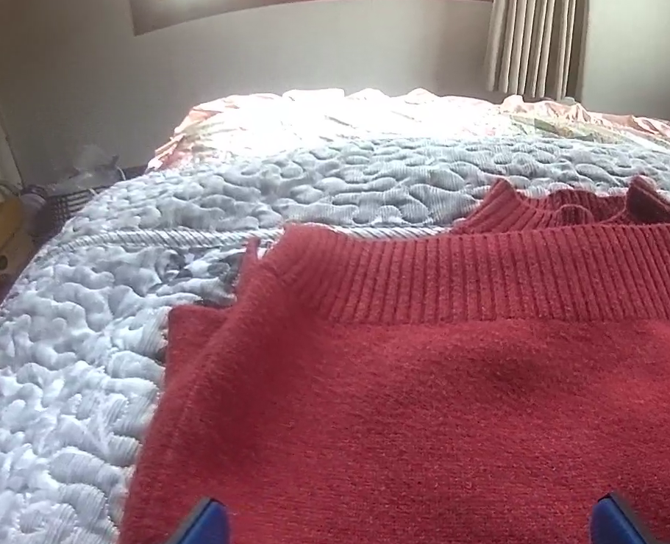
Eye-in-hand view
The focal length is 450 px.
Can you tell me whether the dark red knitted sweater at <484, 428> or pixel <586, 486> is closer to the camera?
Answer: Pixel <586, 486> is the nearer one.
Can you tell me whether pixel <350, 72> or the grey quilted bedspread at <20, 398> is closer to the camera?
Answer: The grey quilted bedspread at <20, 398> is the nearer one.
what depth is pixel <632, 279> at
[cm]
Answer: That's 20.4cm.
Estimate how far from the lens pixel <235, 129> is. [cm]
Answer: Approximately 108.5cm.
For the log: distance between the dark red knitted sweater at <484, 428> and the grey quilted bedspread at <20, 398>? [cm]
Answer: About 27.4cm.
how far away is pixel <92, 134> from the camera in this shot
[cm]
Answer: Maybe 187.9cm.
